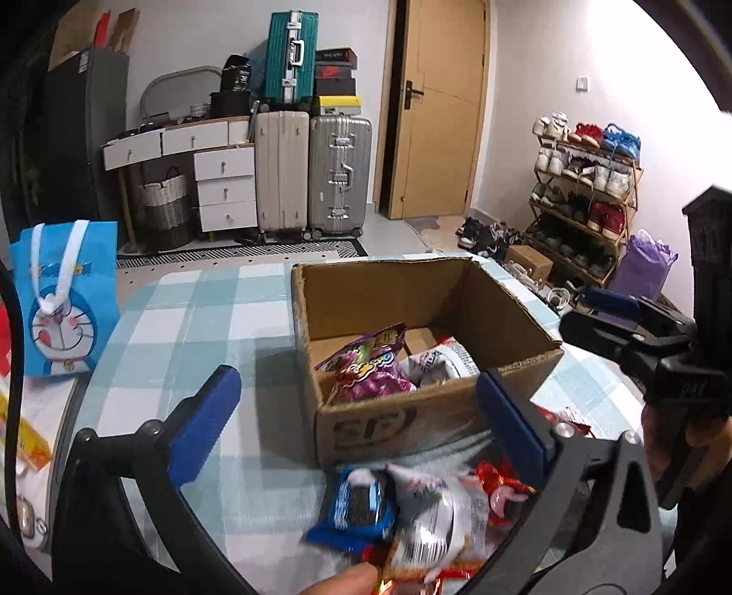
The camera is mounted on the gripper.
**Question:** How far off is the spot at pixel (190, 327) from whoever took this picture? A rough figure will do.
**Answer:** roughly 40 centimeters

**Question:** Which of the two, the spot at pixel (472, 490) or the spot at pixel (256, 353), is further from the camera?
**Answer:** the spot at pixel (256, 353)

**Question:** Depth of the spot at pixel (427, 78) from the viewer? A rough figure will do.
**Answer:** roughly 200 centimeters

**Question:** I want to know how far the spot at pixel (427, 78) is from the spot at pixel (256, 353). A rough figure will do.
**Answer:** roughly 268 centimeters

**Question:** From the viewpoint of this shot, is the spot at pixel (409, 96) under 400 centimeters away?
**Answer:** yes

**Question:** What depth would a depth sensor at the camera report for the spot at pixel (427, 301)? A rough figure will do.
**Answer:** roughly 39 centimeters

**Question:** Can you measure the spot at pixel (190, 327) to the spot at pixel (472, 490)? A rough figure will do.
**Answer:** roughly 45 centimeters

**Question:** For the log: distance between the spot at pixel (409, 96) and the spot at pixel (427, 301)? A rough figure will do.
**Answer:** roughly 240 centimeters

